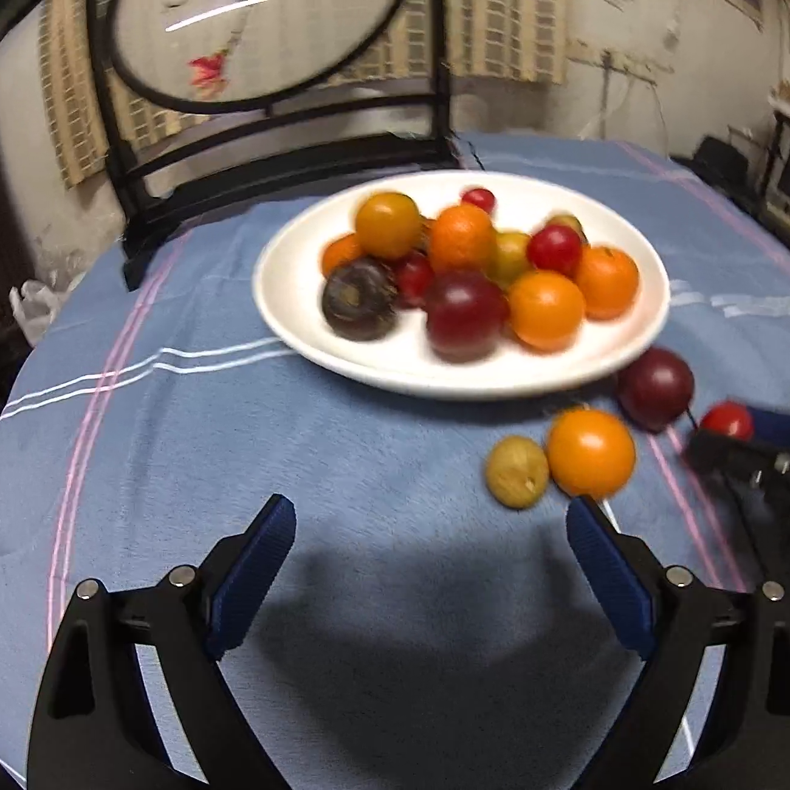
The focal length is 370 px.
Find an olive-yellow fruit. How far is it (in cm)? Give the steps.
Position in the image: (516, 471)
Opposite edges: (509, 436), (523, 509)
Apparent span = sqrt((523 - 509)^2 + (509 - 436)^2) = 74 px
Actual span ≈ 2.8 cm
Depth = focal length * actual span / apparent span = 370 * 2.8 / 74 = 14.0 cm
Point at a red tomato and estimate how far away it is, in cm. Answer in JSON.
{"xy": [727, 421], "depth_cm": 12.6}
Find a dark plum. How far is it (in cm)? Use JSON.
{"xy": [656, 389], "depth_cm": 14.1}
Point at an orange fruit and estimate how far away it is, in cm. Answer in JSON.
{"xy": [590, 451], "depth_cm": 12.7}
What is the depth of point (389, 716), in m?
0.092
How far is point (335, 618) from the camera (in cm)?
11.5
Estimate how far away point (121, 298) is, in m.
0.255
